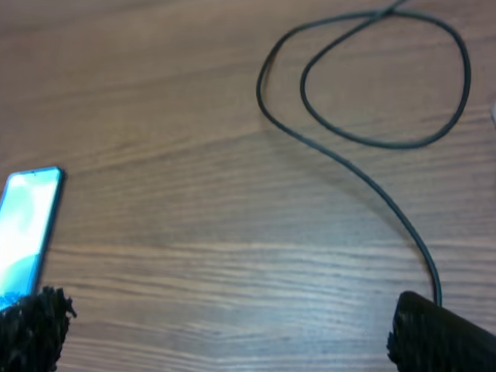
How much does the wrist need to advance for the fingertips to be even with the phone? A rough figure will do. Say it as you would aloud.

nine inches

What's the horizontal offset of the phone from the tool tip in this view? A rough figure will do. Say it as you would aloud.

left nine inches

